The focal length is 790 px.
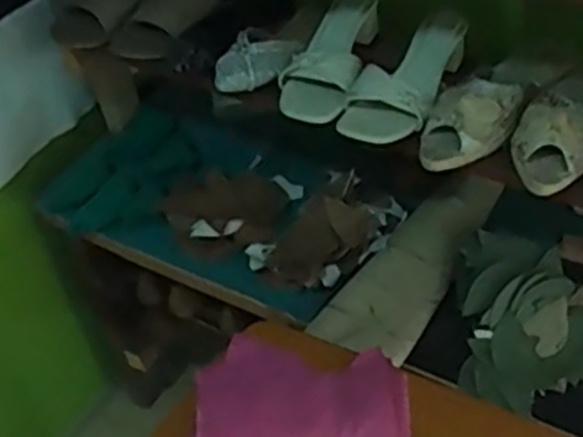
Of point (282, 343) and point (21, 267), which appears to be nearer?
point (282, 343)

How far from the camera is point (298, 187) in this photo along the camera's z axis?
4.011 ft

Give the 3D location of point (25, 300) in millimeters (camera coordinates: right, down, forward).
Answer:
(-449, 139, 1355)

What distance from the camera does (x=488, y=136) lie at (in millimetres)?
856

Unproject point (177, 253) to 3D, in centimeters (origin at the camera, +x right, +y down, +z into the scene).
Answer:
(-16.3, 5.0, 114.0)

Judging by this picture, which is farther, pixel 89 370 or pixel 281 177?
pixel 89 370

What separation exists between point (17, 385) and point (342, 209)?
2.292 ft

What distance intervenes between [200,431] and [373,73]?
17.51 inches

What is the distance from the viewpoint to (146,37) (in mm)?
1076

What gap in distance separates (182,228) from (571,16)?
0.602 m

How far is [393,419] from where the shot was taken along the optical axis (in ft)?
2.635

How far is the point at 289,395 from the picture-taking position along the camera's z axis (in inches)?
32.70

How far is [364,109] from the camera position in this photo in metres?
0.920

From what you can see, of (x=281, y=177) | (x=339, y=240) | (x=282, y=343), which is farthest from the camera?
(x=281, y=177)

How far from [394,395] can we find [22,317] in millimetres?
779

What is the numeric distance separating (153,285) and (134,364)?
265 mm

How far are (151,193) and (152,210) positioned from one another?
0.032 m

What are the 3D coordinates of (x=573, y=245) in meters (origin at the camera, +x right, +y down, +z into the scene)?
(0.394, 0.037, 1.088)

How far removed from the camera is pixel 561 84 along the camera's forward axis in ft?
3.090

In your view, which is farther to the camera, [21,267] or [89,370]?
[89,370]

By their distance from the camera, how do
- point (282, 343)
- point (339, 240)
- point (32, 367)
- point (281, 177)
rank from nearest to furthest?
point (282, 343) < point (339, 240) < point (281, 177) < point (32, 367)

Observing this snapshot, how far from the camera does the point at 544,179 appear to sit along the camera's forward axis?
0.825m

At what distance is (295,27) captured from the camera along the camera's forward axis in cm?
108.3
